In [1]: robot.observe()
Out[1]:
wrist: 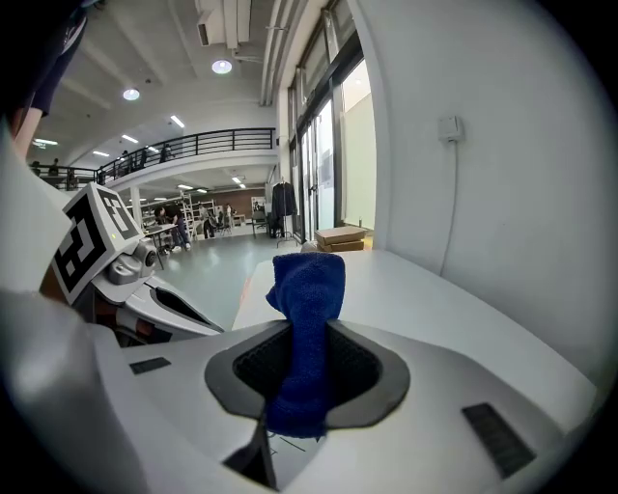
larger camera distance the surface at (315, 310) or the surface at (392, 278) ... the surface at (392, 278)
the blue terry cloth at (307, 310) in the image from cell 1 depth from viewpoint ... 3.9 in
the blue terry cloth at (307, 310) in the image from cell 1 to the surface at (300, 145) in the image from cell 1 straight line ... 137.9 in
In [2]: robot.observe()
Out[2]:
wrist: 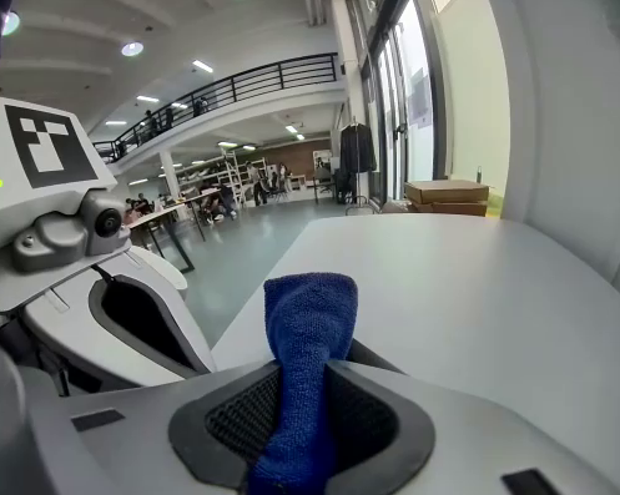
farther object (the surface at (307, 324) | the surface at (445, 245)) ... the surface at (445, 245)
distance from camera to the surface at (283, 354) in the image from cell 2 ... 3.8 in
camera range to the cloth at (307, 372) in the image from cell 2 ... 3.4 in
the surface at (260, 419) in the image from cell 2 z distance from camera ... 2.5 in
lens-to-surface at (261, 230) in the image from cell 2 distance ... 129.9 in
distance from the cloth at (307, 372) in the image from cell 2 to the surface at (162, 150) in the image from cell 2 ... 241.4 in
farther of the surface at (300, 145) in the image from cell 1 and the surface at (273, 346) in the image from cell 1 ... the surface at (300, 145) in the image from cell 1
